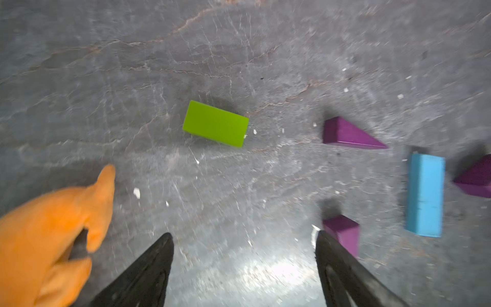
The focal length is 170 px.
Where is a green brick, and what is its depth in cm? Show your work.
Position in the image: (215, 127)
Opposite edges: (185, 115), (245, 133)
Span in pixels = sqrt((245 - 185)**2 + (133 - 115)**2) = 63 px
Physical span ~ 5.9 cm
Distance = focal length * physical span / span in pixels = 170 * 5.9 / 63 = 15.9 cm
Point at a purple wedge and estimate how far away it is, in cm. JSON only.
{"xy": [343, 233], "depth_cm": 16.7}
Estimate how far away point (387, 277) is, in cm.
20.0
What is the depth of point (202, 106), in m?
0.164
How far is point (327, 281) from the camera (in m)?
0.082
